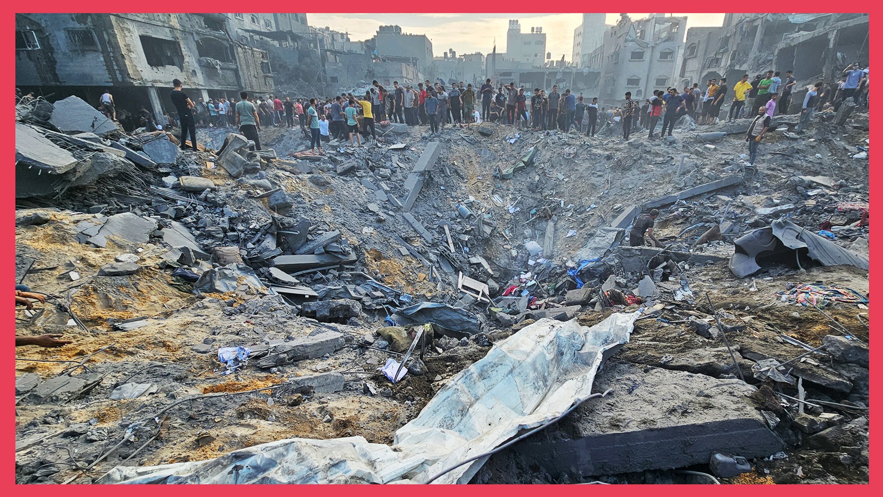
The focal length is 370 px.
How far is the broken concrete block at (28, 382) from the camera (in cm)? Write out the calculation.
Endpoints: (15, 390), (41, 377)
Actual size ~ 22.9 cm
Apparent size = sqrt((41 - 15)**2 + (390 - 377)**2) = 29 px
Distance from the camera = focal length * actual size / apparent size = 370 * 22.9 / 29 = 292.2 cm
